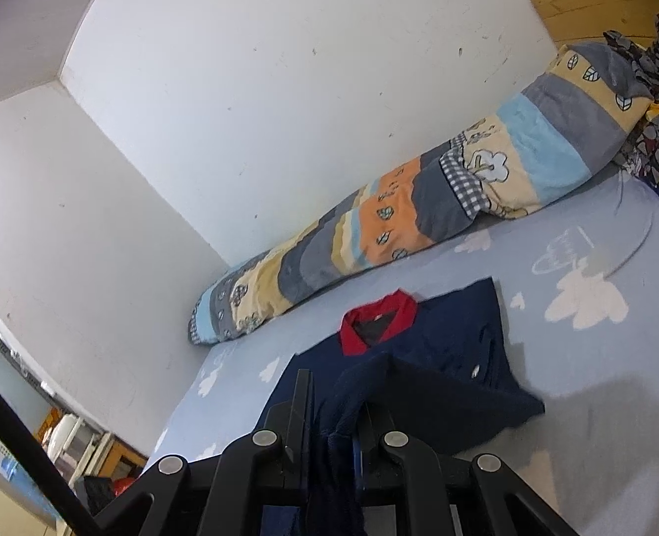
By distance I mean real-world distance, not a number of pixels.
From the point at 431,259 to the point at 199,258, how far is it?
1262 millimetres

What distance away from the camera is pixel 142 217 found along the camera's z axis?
1.347 metres

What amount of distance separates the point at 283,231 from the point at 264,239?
0.426 feet

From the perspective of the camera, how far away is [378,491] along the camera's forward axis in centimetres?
6.0

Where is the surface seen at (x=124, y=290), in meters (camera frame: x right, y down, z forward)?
(-0.907, 0.076, 1.129)

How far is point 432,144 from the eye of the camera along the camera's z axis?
1.083 meters

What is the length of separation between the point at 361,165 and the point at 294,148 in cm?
28.9

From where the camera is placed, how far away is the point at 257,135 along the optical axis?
3.985 feet

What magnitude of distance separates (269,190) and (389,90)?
27.34 inches

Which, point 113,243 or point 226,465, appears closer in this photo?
point 226,465

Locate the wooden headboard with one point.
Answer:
(577, 2)

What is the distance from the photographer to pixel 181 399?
44.01 inches

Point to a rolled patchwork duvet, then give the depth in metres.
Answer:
(403, 214), 0.713 metres

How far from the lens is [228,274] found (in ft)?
4.517

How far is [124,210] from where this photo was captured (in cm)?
127.5

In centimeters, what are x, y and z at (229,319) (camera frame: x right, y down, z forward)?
(-37.9, 19.0, 110.1)

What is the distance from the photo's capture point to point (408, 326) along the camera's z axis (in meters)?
0.515

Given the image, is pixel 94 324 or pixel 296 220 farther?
pixel 296 220

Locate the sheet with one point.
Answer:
[577, 404]
